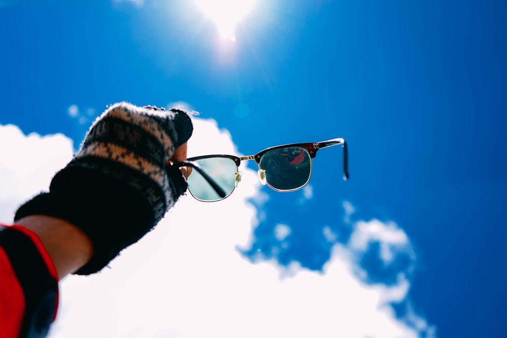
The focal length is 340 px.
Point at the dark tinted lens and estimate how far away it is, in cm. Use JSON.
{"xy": [287, 167], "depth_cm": 33.5}
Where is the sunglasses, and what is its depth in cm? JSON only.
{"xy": [269, 170], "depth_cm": 33.9}
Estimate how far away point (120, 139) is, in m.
0.14
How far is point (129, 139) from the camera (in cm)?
14.6
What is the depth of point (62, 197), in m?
0.13
